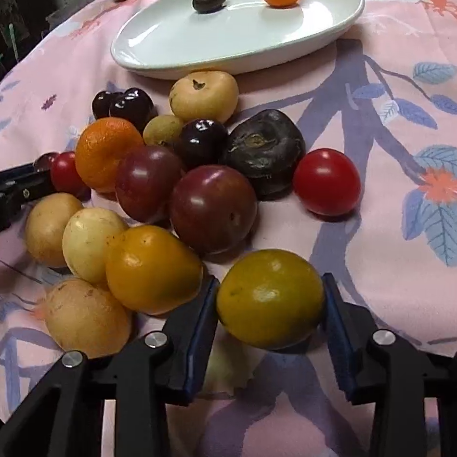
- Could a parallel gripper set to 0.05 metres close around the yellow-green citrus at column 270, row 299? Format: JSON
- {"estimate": true}
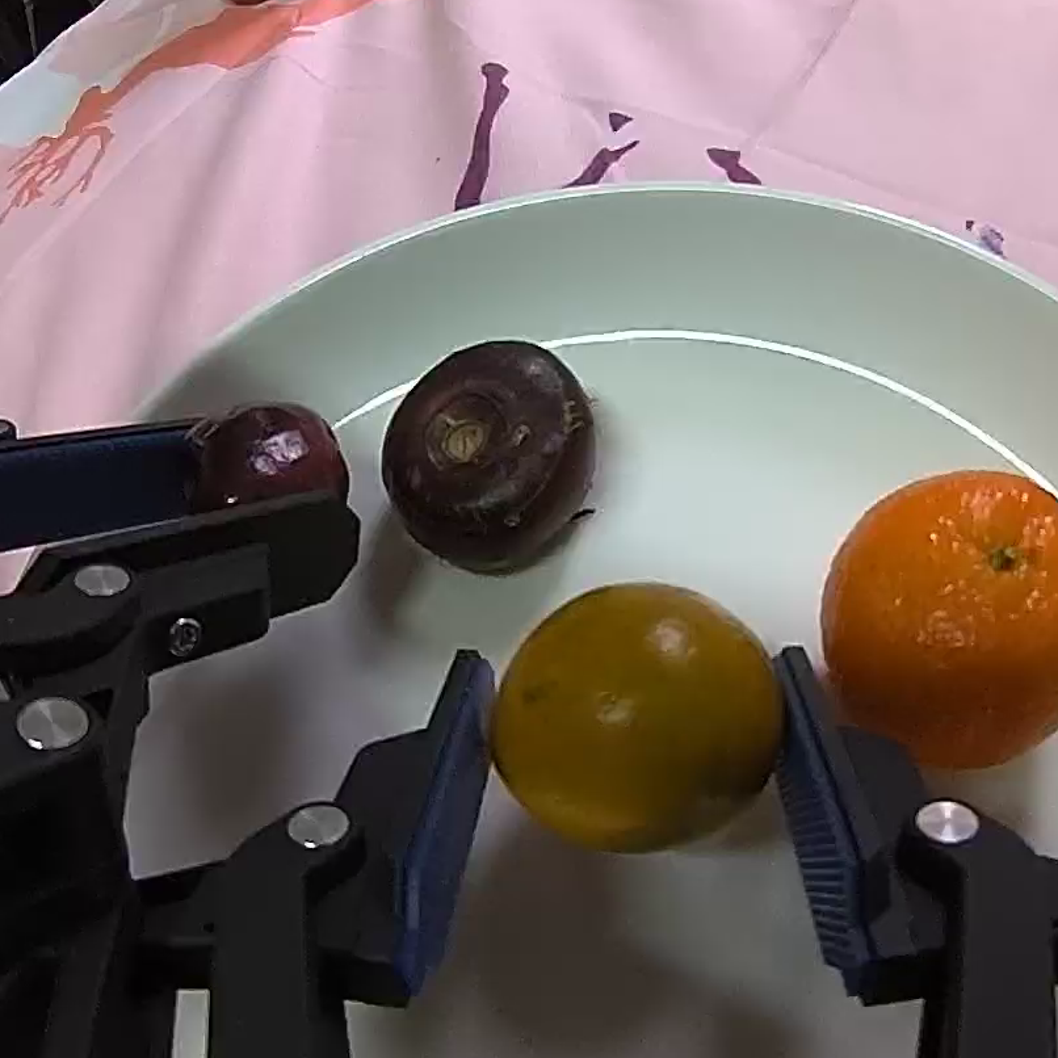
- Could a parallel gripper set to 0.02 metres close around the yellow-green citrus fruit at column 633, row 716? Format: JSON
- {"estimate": false}
